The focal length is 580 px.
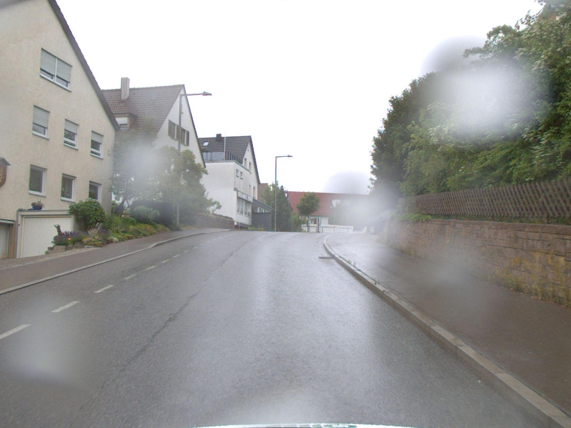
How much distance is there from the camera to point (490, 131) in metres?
13.4

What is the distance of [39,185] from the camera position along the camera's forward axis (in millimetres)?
27090

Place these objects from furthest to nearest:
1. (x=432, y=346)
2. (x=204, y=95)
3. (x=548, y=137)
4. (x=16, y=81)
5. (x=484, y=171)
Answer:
(x=204, y=95)
(x=16, y=81)
(x=484, y=171)
(x=548, y=137)
(x=432, y=346)

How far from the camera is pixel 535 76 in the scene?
11184 mm

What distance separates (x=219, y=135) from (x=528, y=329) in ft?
214

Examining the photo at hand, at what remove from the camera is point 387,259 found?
17562 millimetres

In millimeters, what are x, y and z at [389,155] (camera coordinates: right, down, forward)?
(6949, -3708, 38388)

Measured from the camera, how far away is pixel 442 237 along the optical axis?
15654 mm

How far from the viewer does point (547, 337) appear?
6.65 metres

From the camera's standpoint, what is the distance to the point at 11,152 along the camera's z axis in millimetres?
24874

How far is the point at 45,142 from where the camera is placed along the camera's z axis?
2712 centimetres

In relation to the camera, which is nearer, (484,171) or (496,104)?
(496,104)

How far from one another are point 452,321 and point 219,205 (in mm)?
41854

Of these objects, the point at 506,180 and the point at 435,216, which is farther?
the point at 435,216

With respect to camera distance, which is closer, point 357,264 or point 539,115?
point 539,115

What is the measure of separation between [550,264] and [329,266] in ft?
25.5

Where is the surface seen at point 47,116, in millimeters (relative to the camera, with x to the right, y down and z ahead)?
(-11352, -4452, 27393)

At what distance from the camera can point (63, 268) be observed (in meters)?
14.1

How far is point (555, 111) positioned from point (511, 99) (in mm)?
2229

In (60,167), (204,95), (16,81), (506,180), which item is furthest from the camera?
(204,95)

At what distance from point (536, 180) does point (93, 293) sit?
8.88m

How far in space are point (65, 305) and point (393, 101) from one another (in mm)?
33583

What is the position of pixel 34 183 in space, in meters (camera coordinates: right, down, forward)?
(-11.74, -1.36, 26.87)
